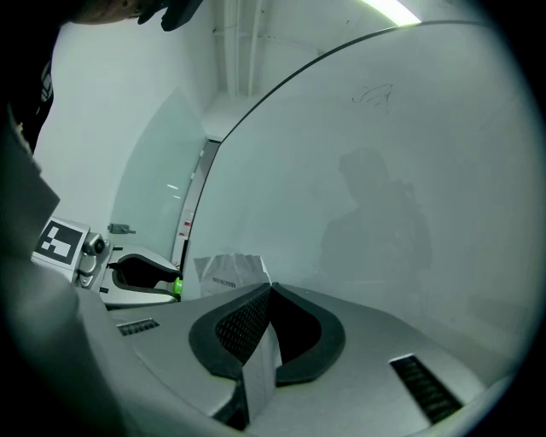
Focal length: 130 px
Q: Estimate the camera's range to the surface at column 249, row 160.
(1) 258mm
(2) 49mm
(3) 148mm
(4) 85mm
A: (1) 258mm
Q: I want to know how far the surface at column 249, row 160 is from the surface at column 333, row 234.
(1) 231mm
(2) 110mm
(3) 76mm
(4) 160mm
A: (1) 231mm
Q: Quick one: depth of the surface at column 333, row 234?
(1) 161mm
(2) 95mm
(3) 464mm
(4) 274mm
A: (2) 95mm
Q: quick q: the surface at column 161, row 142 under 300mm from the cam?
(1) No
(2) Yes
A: (1) No
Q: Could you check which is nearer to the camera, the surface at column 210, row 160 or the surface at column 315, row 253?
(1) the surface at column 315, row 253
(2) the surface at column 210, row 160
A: (1) the surface at column 315, row 253
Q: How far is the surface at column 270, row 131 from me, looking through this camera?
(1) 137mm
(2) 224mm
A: (2) 224mm
